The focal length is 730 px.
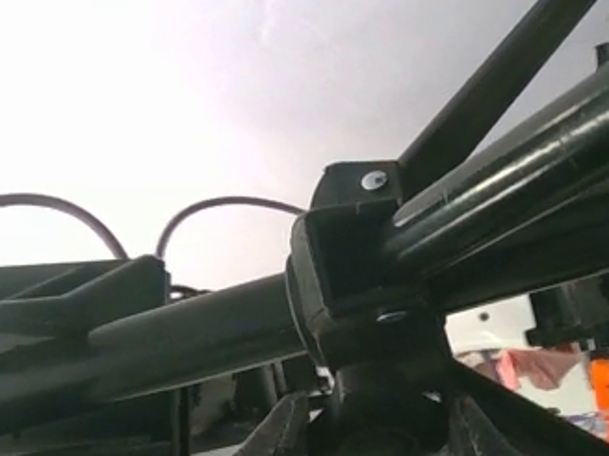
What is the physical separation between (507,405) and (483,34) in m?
0.637

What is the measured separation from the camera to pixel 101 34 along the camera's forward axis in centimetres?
74.8

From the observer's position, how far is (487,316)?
20.44 inches

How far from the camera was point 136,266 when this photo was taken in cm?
21.1

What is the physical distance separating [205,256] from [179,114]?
0.186 metres

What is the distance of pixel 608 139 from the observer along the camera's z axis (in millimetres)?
92

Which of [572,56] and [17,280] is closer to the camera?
[17,280]

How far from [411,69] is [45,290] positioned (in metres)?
0.594

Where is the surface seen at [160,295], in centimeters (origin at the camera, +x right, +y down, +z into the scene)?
(-4.1, 2.0, 21.7)

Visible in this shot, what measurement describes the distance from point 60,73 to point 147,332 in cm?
66.5

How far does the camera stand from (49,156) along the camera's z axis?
0.830 meters

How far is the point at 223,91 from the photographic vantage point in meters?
0.777

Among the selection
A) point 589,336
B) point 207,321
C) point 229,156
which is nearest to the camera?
point 207,321

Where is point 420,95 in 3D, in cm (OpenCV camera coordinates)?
(12.2, -13.7, 76.9)

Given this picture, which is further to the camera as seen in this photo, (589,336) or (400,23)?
(400,23)

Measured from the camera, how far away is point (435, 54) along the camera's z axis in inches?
29.26

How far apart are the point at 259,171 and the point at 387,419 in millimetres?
705

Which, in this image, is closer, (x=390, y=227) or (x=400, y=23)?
(x=390, y=227)

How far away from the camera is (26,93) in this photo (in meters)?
0.788

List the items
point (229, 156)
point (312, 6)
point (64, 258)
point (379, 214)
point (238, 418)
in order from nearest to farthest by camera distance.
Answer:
point (379, 214) < point (238, 418) < point (312, 6) < point (229, 156) < point (64, 258)

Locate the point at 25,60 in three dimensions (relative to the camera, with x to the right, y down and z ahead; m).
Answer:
(-0.270, -0.161, 0.767)

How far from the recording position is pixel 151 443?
20.5 centimetres

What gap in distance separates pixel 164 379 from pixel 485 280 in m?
0.075
